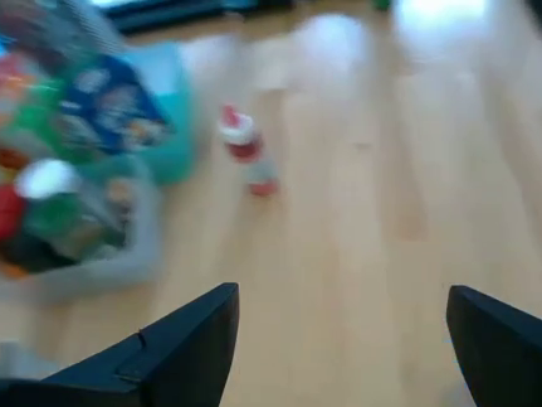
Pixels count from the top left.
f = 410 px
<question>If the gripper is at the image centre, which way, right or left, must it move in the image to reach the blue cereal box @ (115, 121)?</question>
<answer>left</answer>
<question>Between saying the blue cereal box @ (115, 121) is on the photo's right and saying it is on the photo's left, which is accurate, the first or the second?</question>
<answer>the second</answer>
